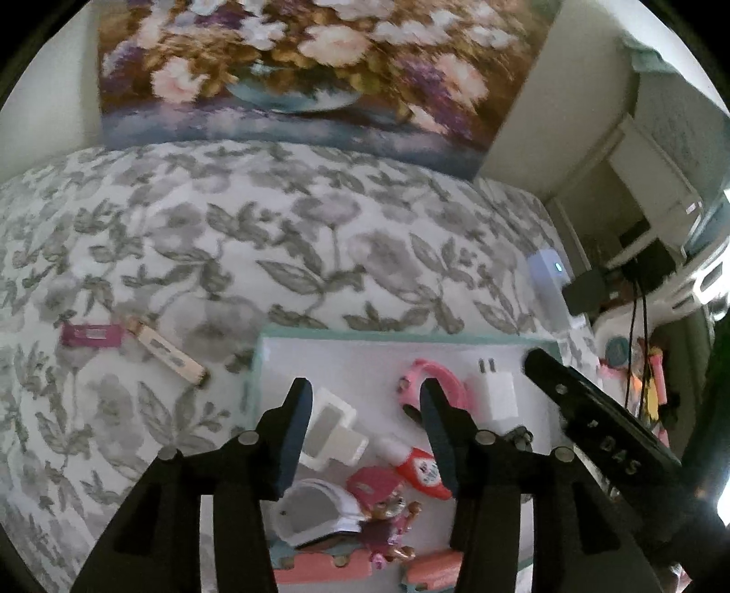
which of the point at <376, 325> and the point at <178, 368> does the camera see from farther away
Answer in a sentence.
The point at <376, 325> sits farther back.
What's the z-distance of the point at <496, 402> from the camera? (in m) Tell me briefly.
Roughly 0.206 m from the viewpoint.
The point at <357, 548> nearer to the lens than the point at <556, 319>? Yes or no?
Yes
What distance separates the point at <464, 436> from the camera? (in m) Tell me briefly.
0.080 m from the camera.
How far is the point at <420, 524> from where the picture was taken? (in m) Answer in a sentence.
That's 0.175 m.
